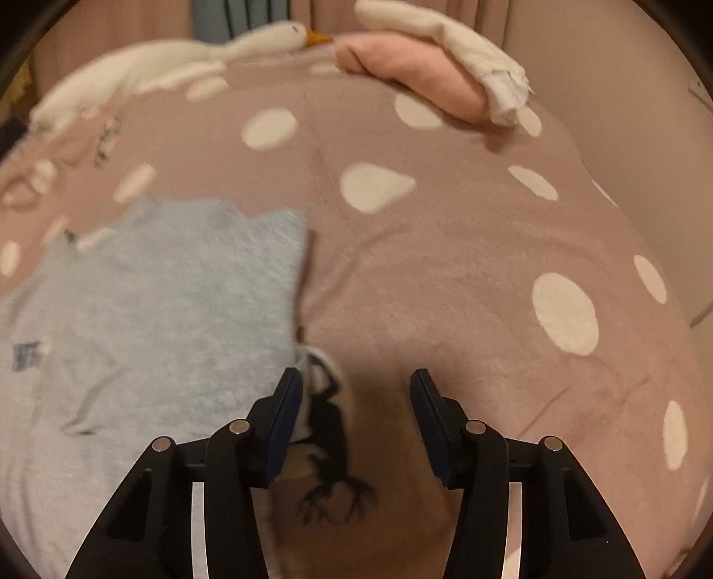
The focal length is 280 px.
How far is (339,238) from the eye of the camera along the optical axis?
0.193 meters

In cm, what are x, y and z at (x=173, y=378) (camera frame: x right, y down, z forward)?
(-9.8, 3.9, 11.9)

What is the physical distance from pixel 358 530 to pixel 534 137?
52.6cm

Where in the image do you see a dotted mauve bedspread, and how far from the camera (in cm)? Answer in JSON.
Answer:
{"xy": [446, 250], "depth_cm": 19.0}

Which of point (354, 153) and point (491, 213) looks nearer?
point (491, 213)

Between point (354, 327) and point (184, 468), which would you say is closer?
point (184, 468)

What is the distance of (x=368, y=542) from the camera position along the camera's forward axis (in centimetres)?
9.5

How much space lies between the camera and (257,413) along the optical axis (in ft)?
0.276

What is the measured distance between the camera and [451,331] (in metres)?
0.156

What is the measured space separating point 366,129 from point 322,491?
350 mm

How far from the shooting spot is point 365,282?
0.571 ft

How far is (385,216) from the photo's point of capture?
0.674 ft

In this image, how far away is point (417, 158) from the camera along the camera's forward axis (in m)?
0.259

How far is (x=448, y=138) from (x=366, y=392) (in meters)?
0.320

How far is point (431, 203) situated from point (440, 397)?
0.575 feet

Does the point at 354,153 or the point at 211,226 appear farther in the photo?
the point at 354,153

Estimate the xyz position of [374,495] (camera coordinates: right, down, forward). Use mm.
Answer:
(8, 90, 109)

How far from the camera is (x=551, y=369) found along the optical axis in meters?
0.139
